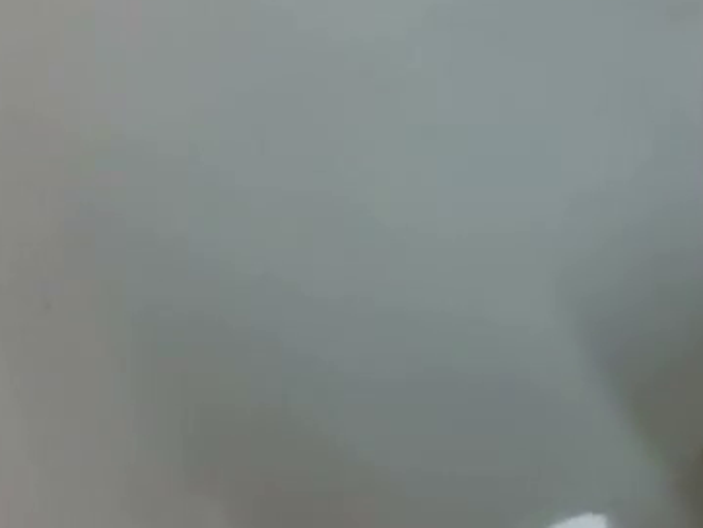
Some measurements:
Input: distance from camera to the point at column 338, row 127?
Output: ~158 mm
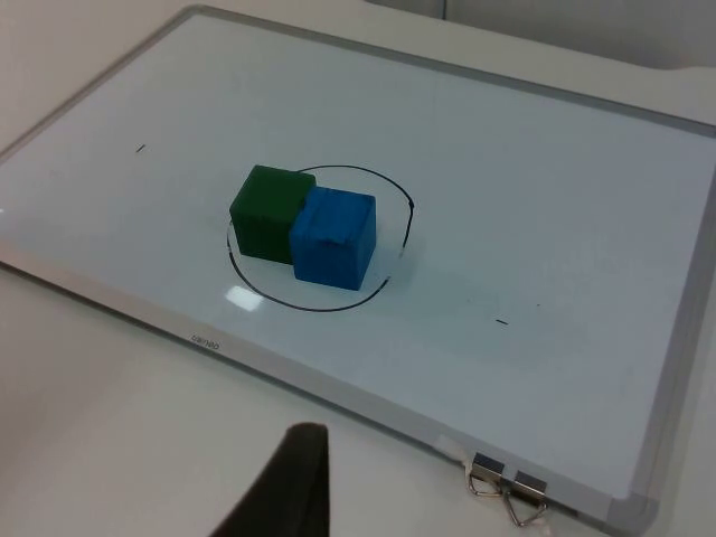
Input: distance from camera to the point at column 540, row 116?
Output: ~612 mm
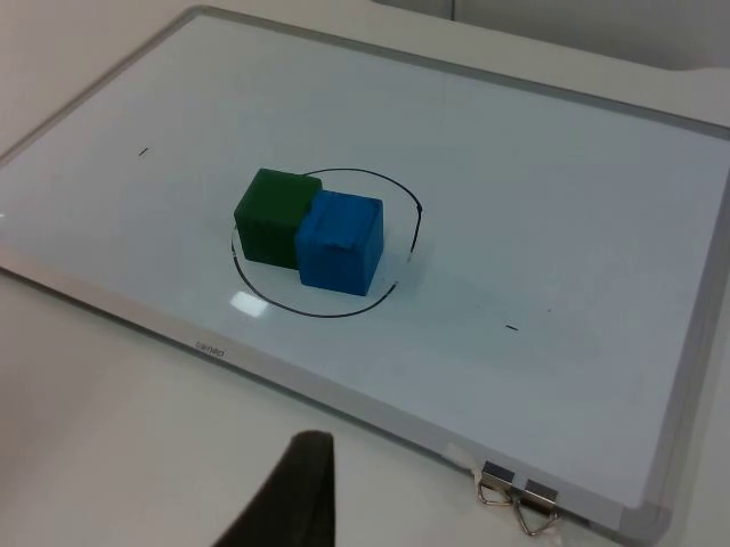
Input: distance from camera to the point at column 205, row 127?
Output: ~628 mm
